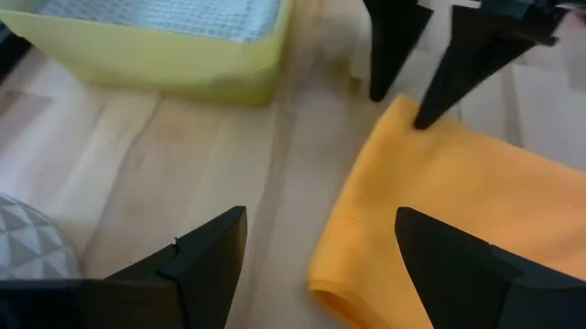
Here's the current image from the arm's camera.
- the spot at pixel x=309, y=113 distance from viewpoint (centimetres): 22.2
- the spot at pixel x=351, y=275 distance from viewpoint (centimetres): 14.5
- the spot at pixel x=72, y=154 distance from viewpoint (centimetres): 20.7
- the spot at pixel x=210, y=19 distance from viewpoint (centimetres): 23.1
- the spot at pixel x=296, y=47 distance from viewpoint (centimetres): 25.2
- the spot at pixel x=405, y=228 distance from viewpoint (centimetres): 9.8
